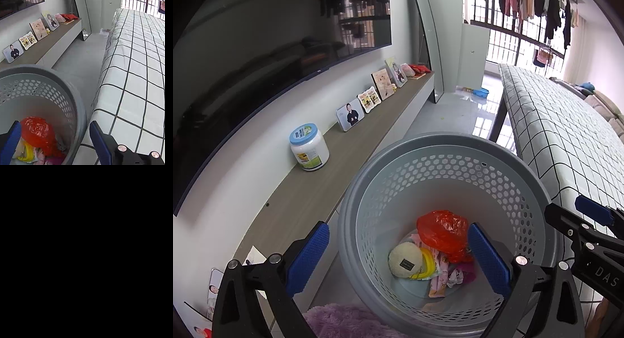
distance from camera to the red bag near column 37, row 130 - 27 centimeters
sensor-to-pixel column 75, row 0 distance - 142 centimeters
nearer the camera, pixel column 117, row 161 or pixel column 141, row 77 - pixel column 117, row 161
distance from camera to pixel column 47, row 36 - 109 centimeters
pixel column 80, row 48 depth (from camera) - 166 centimeters
